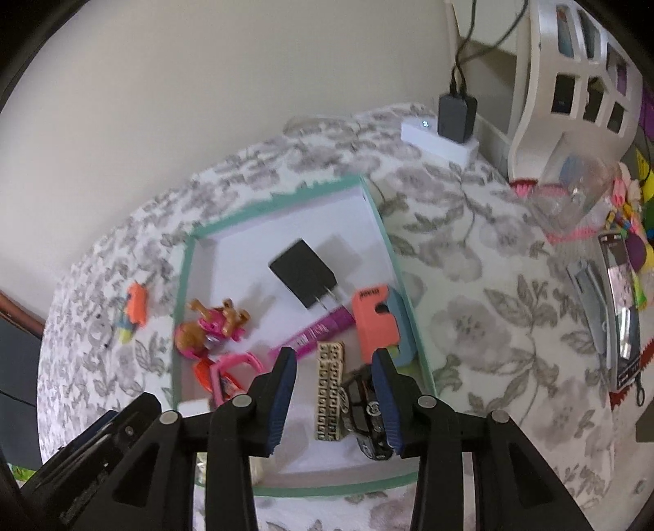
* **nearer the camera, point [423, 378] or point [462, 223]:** point [423, 378]
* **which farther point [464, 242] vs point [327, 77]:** point [327, 77]
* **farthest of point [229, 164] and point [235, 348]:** point [229, 164]
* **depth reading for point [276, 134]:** 44.2 cm
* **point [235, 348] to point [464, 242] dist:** 25.8 cm
